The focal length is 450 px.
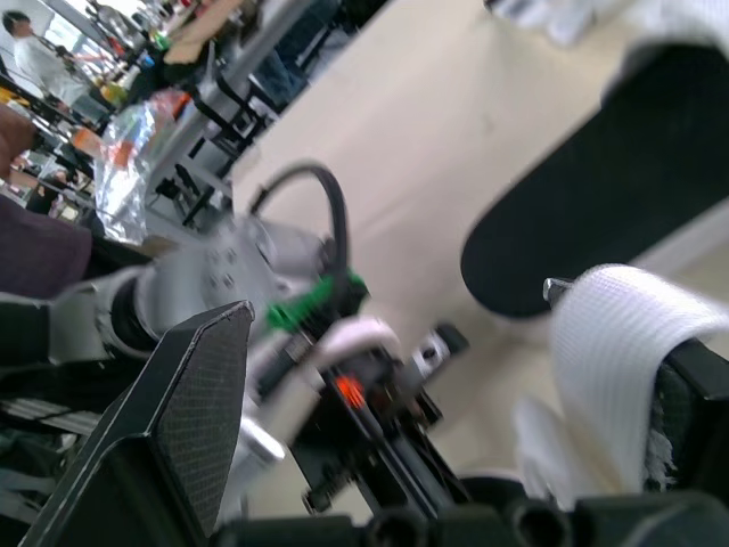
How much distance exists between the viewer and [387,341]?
18.7 centimetres

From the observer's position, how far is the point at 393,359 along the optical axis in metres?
0.184

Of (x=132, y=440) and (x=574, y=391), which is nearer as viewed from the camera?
(x=132, y=440)

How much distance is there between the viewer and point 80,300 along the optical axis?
30.6 cm

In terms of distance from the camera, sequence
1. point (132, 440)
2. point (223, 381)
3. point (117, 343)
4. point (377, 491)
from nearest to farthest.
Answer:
1. point (132, 440)
2. point (223, 381)
3. point (377, 491)
4. point (117, 343)

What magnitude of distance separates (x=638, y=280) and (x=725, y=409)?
0.100ft

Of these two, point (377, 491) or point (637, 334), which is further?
point (377, 491)

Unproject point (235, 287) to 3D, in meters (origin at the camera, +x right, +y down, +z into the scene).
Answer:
(-0.063, 0.006, 0.212)

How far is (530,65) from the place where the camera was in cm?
33.2

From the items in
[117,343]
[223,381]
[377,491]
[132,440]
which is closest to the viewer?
[132,440]

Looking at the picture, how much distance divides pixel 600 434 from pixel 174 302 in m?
0.223

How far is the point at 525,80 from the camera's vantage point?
0.325m

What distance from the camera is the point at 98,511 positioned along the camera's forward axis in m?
0.057

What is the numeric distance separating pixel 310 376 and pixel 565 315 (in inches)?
4.18

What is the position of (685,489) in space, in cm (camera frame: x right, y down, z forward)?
(4.8, 3.2, 6.5)

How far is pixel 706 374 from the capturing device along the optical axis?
6.4 cm

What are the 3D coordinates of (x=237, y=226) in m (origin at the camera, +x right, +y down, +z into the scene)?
(-0.065, -0.025, 0.224)

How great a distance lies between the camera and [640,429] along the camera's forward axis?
73mm

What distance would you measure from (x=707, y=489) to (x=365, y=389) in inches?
4.82

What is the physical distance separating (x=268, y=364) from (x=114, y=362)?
19.1 centimetres

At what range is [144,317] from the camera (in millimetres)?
261

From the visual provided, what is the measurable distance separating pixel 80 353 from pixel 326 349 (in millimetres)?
221

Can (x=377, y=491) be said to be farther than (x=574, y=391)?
Yes
